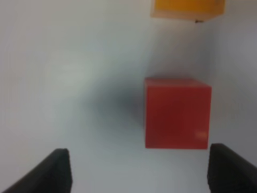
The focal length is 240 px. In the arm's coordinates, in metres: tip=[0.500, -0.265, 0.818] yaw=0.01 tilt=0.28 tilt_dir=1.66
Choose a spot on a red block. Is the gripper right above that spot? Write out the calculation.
Red block: at (177, 114)
Where the gripper would land: (135, 128)
Offset right in the image ~ 0.025 m
Offset up in the image ~ 0.019 m
Image right, in the arm's axes = (cos(yaw), sin(yaw)) = (cos(0.01), sin(0.01)) = (1.000, 0.010)
Image up, in the arm's axes = (-sin(yaw), cos(yaw)) = (-0.010, 1.000)
Move = offset right * image right + offset up * image up = 0.025 * (1.000, 0.010) + 0.019 * (-0.010, 1.000) = (0.025, 0.019) m
New position = tip + move = (0.500, -0.265) + (0.025, 0.019) = (0.525, -0.246) m
Distance to move = sqrt(0.025**2 + 0.019**2) = 0.031 m
Lined up (within 0.02 m)? 0.031 >= 0.02, so no
